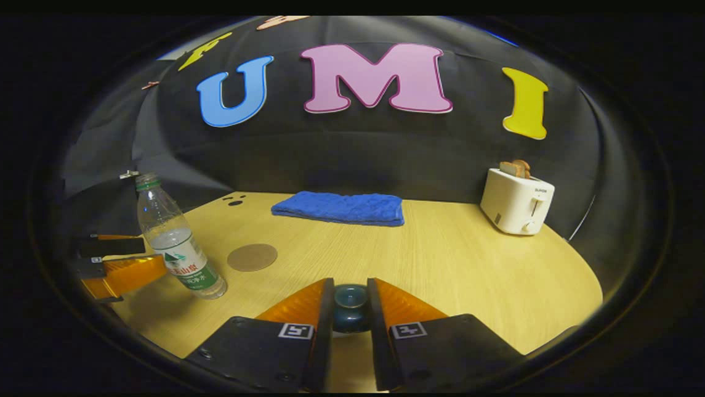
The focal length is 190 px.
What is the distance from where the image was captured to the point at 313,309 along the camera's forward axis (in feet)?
0.283

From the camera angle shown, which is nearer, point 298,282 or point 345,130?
point 298,282

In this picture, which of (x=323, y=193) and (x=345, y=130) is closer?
(x=345, y=130)

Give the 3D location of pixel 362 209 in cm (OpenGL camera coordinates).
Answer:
(2.7, -3.1, -47.6)

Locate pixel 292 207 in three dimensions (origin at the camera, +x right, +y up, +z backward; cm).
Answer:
(-15.7, -2.4, -47.7)

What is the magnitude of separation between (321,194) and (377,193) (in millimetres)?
175

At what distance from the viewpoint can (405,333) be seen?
56 millimetres

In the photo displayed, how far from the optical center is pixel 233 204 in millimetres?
552

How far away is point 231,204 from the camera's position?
1.813ft

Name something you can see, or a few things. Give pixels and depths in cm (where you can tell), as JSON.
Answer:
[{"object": "bottle", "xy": [178, 241]}, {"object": "white toaster", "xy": [516, 199]}, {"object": "wooden table", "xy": [447, 254], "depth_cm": 30.0}, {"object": "dark teal teacup lid", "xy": [351, 304], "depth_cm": 10.6}, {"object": "round brown coaster", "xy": [253, 257], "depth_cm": 28.8}, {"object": "folded blue towel", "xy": [338, 208], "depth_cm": 49.2}]

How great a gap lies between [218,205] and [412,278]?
671 millimetres

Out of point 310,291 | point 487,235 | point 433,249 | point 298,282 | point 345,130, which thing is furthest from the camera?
point 345,130

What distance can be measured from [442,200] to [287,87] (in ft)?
2.015

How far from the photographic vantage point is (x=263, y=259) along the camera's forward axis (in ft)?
0.945

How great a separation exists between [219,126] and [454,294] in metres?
0.814

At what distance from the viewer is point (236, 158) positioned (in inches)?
22.44

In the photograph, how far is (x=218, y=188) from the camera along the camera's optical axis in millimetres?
641

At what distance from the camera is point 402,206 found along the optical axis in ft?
1.715
